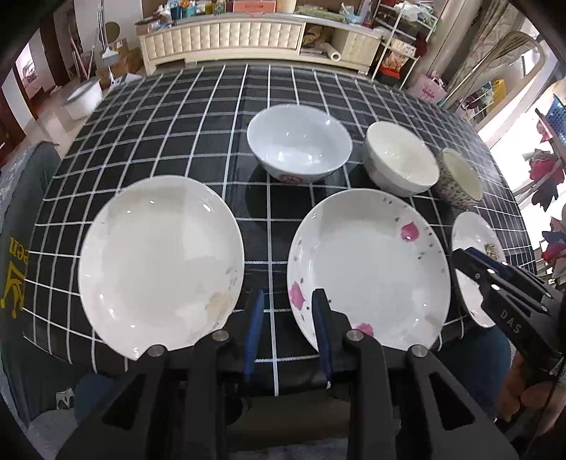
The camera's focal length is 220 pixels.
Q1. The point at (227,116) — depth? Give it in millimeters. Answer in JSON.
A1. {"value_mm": 285}

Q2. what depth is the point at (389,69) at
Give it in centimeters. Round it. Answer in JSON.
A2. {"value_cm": 117}

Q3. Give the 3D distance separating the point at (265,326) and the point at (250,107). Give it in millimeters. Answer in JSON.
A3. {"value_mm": 312}

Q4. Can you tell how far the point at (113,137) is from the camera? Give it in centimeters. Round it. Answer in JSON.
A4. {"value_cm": 25}

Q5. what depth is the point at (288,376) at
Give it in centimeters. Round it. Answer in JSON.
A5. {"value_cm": 17}

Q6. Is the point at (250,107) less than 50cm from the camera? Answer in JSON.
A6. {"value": true}

